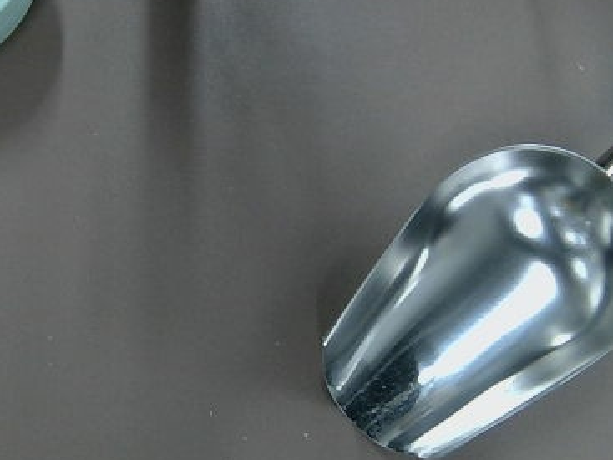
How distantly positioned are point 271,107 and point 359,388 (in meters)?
0.14

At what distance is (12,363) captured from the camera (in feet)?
1.14

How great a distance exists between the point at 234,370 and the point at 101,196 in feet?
0.35

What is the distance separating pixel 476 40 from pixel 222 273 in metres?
0.17

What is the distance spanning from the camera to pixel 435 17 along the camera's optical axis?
0.40 m

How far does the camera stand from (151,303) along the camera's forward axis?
358mm

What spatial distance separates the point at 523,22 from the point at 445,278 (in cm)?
14.8

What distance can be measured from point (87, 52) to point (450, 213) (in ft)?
0.65

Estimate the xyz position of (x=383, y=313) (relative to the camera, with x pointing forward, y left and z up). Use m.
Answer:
(0.342, -0.033, -0.037)

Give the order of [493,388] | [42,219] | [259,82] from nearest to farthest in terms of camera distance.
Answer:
[493,388] < [42,219] < [259,82]

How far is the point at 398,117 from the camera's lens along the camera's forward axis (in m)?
0.39

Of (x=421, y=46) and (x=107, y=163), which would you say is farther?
(x=421, y=46)

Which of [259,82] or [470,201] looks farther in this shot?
[259,82]

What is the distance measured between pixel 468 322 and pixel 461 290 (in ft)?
0.05

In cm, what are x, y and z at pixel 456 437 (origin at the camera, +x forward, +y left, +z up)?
(32.9, -6.3, -8.7)

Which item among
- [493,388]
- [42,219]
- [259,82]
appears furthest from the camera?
[259,82]

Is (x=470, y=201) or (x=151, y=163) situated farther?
(x=151, y=163)

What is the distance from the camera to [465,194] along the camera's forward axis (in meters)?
0.34

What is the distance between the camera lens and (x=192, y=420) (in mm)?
346

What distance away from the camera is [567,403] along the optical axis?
35.9 cm

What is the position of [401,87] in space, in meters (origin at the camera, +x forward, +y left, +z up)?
(0.393, -0.047, 0.071)

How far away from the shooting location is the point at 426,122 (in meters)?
0.39

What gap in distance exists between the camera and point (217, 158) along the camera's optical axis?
0.38 meters
